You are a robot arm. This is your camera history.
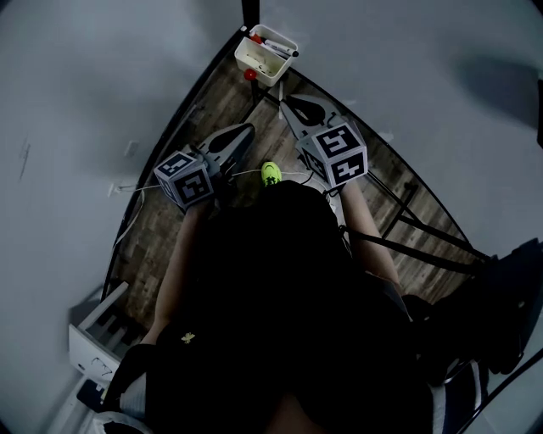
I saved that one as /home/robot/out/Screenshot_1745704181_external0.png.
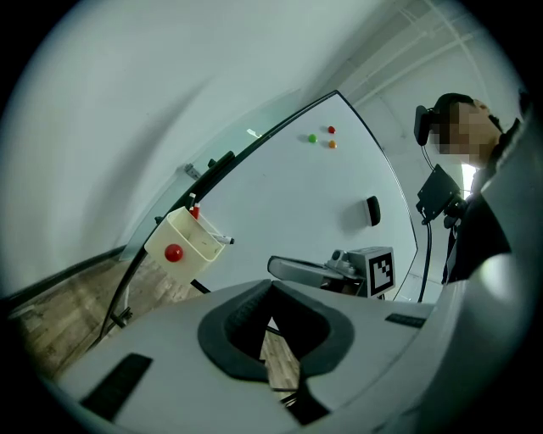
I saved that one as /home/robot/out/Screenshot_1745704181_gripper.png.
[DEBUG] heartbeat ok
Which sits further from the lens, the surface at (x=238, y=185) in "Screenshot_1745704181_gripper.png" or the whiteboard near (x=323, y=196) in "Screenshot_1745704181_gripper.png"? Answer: the whiteboard near (x=323, y=196) in "Screenshot_1745704181_gripper.png"
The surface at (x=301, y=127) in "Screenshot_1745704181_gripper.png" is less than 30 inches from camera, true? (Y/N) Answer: Y
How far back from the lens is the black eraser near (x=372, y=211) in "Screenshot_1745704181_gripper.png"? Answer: Roughly 15.8 inches from the viewpoint.
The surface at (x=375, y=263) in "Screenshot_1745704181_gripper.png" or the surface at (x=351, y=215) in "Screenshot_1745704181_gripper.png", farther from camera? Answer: I think the surface at (x=351, y=215) in "Screenshot_1745704181_gripper.png".
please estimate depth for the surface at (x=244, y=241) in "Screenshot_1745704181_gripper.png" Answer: Roughly 12.6 inches from the viewpoint.
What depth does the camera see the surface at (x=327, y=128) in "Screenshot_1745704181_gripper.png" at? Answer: Roughly 14.7 inches from the viewpoint.
